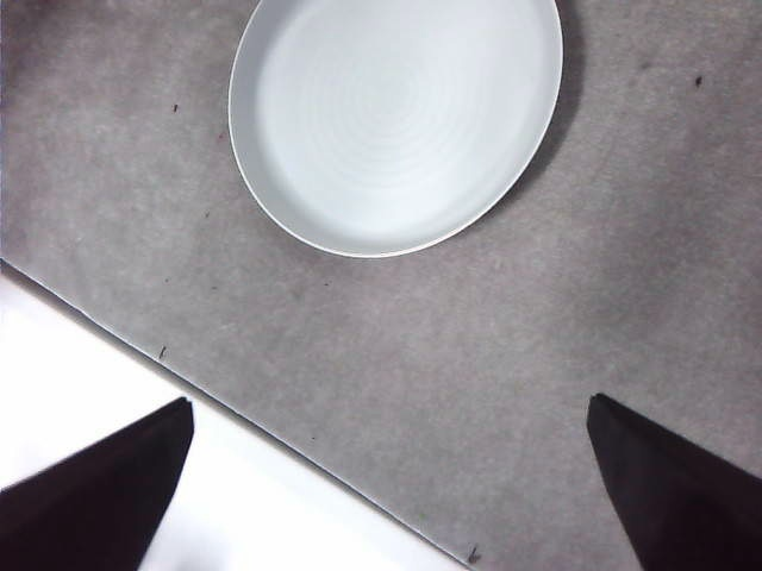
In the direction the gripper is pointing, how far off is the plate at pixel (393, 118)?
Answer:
About 20.2 cm.
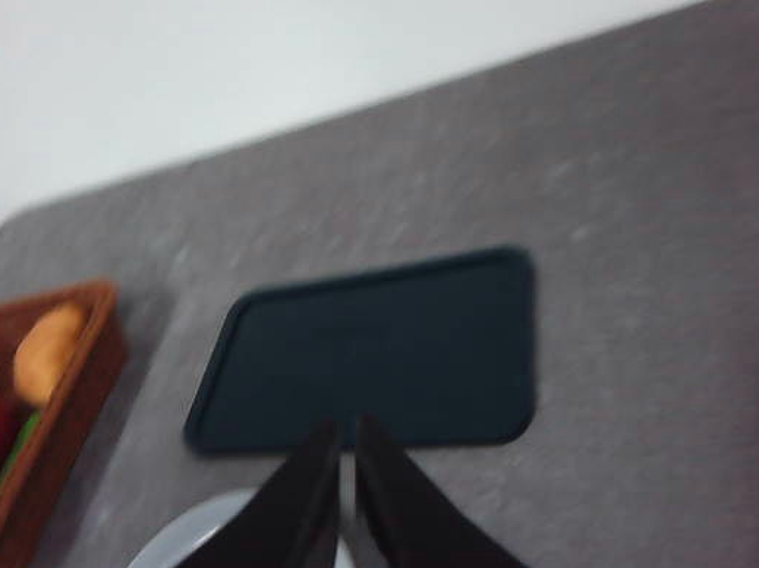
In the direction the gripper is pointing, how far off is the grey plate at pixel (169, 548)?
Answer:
About 24.1 cm.
